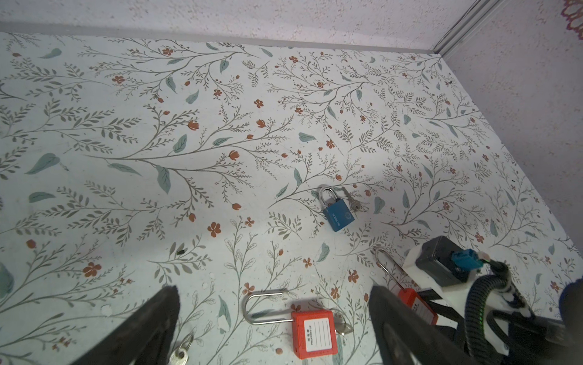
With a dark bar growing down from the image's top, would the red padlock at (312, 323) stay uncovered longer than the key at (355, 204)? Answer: yes
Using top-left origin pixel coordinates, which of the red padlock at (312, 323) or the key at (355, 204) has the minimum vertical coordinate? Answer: the key
